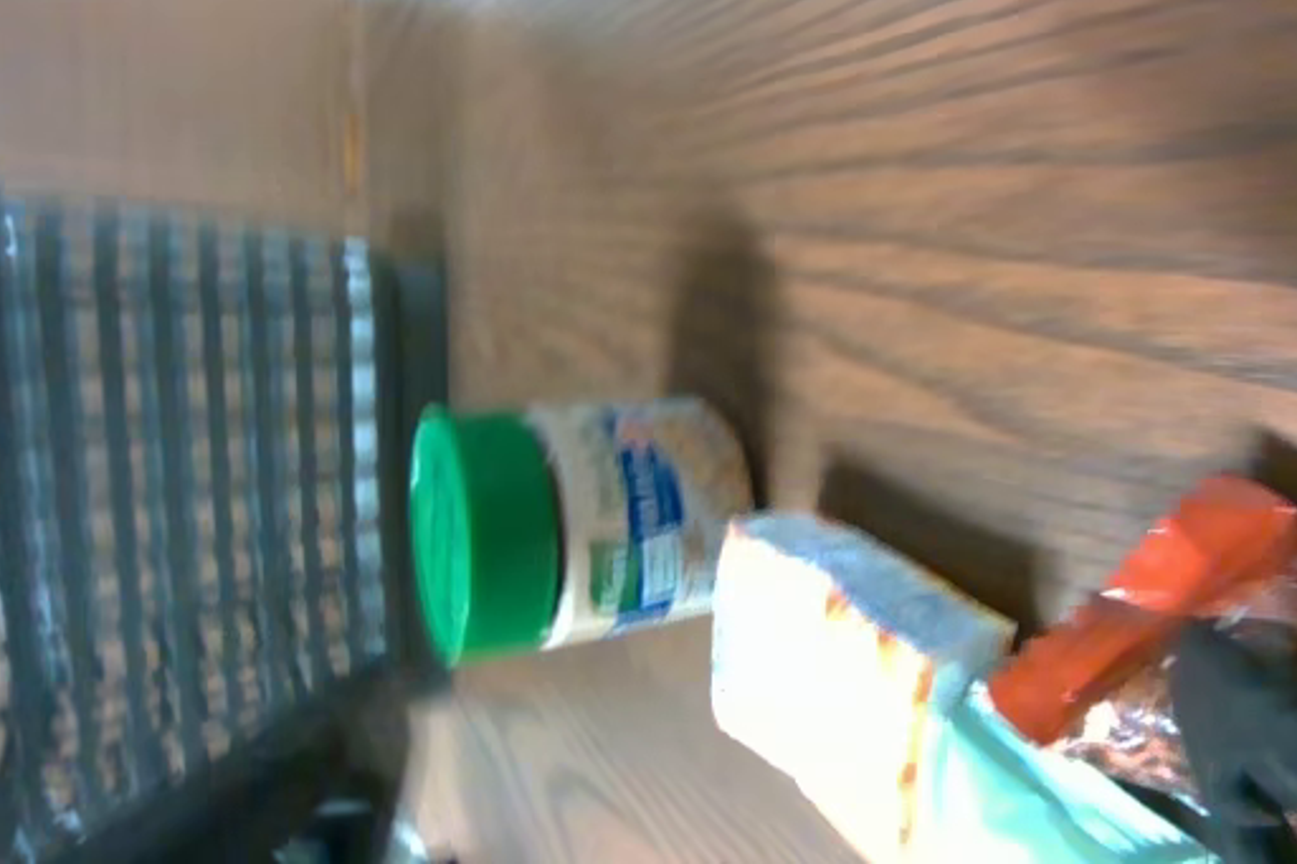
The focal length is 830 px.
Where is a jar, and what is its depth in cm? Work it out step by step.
Position in the image: (576, 497)
Edges: (577, 407), (585, 640)
Size in pixels = √((585 − 577)² + (640 − 407)²) = 233 px
Physical size ≈ 6.2 cm
Distance from the camera = focal length × physical size / size in pixels = 830 × 6.2 / 233 = 22.1 cm
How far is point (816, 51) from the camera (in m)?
0.208
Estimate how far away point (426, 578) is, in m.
0.232
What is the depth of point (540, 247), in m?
0.386
